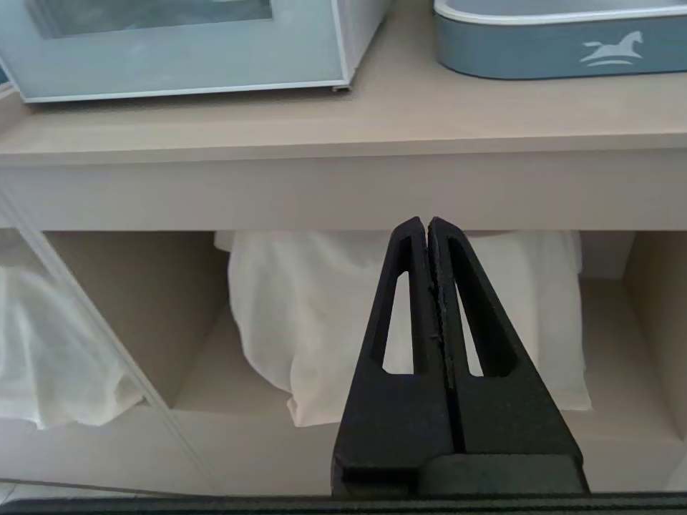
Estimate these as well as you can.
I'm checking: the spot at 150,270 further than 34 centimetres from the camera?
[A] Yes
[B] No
A
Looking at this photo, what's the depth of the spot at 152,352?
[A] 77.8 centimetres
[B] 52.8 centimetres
A
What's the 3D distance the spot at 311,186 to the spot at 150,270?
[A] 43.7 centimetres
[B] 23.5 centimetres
A
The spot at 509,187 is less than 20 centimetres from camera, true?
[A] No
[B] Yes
A
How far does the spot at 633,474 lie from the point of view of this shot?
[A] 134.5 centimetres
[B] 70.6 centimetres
B
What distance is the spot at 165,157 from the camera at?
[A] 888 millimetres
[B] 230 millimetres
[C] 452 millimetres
C
